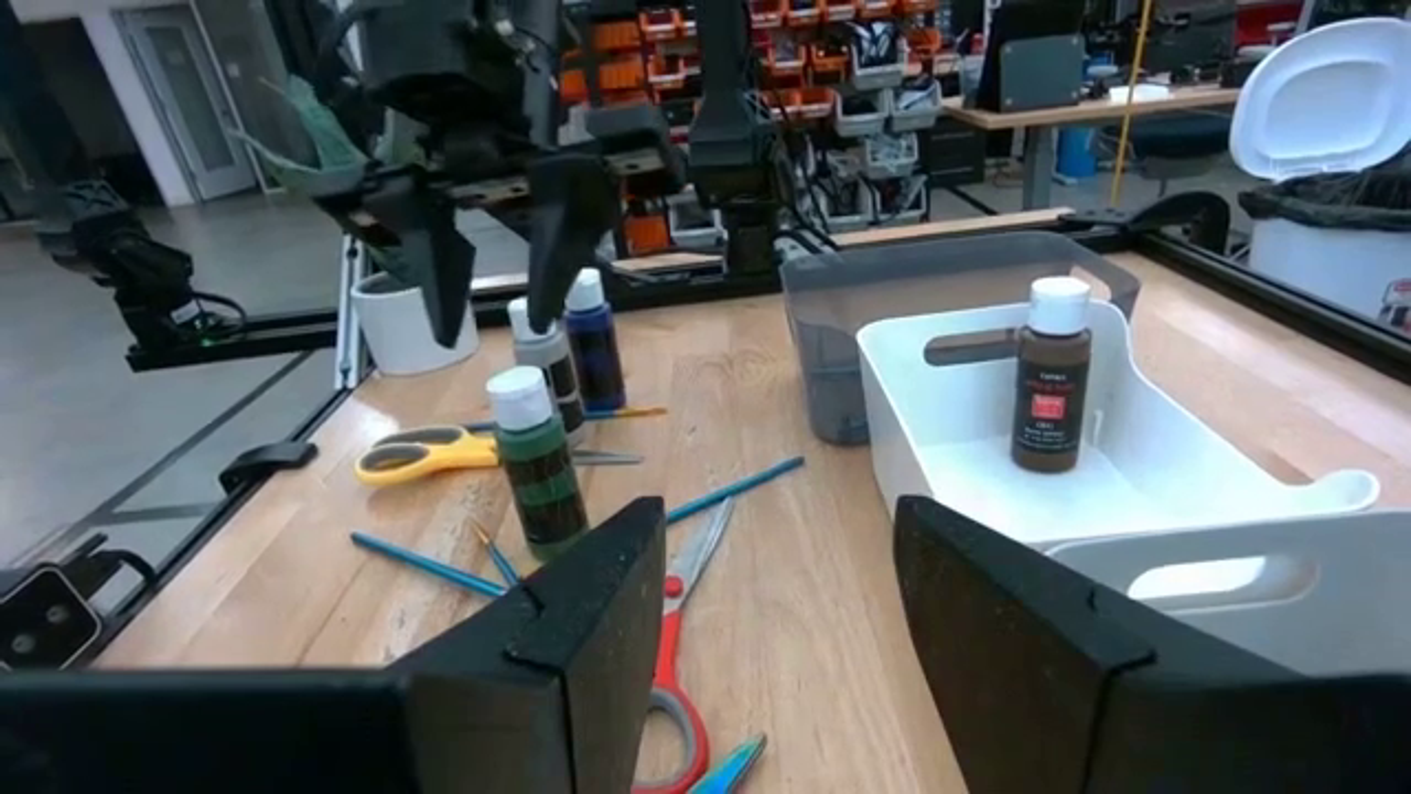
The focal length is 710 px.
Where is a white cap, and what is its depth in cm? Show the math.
Pixel: (521, 404)
Endpoints: (509, 368), (529, 427)
Span in pixels = sqrt((529 - 509)**2 + (427 - 368)**2) = 62 px
Real span ~ 3.0 cm
Depth = focal length * real span / span in pixels = 710 * 3.0 / 62 = 34.4 cm
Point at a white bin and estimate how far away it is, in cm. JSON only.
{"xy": [1162, 477], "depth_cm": 33.5}
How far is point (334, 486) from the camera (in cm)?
46.5
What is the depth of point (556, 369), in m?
0.446
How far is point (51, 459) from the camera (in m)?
2.551
